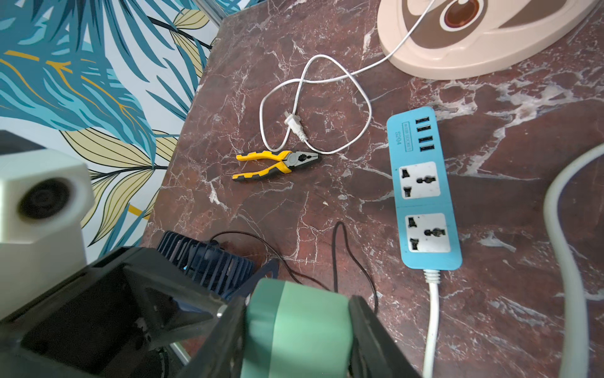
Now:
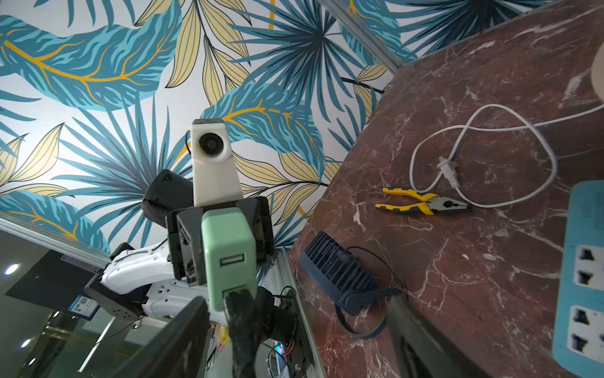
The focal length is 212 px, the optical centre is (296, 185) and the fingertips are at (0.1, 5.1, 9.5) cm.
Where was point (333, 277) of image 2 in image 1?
[201, 283]
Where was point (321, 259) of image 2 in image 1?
[178, 266]
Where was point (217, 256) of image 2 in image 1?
out of view
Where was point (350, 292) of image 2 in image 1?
[228, 292]
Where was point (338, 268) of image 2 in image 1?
[206, 270]
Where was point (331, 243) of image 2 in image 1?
[186, 242]
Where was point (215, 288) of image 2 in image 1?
out of view
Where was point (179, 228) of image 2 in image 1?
out of view
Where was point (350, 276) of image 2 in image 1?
[223, 273]
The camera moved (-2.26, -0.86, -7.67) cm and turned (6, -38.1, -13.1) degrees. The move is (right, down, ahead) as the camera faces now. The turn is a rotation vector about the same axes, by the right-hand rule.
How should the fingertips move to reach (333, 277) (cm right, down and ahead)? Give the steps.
Same point in image 1: (201, 283)
Lens distortion: small, but non-square pixels can throw off triangulation
Depth by eye ≈ 31.8 cm
Right of the camera ≈ 5.5 cm
Down from the camera ≈ 12.7 cm
Offset = (right, down, depth) - fingertips = (5.5, 12.7, 31.8) - (0.1, 5.1, 9.5) = (5.4, 7.6, 22.3) cm
Is that point where the fingertips would close? no
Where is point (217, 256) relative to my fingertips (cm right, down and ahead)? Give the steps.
Same point in image 1: out of view, so can't triangulate
Depth by eye ≈ 10.7 cm
Right of the camera ≈ -4.0 cm
Down from the camera ≈ 3.3 cm
Offset = (right, down, depth) - fingertips = (-4.0, 3.3, 10.7) - (0.1, 5.1, 9.5) = (-4.1, -1.8, 1.2) cm
Is that point where the fingertips would close? no
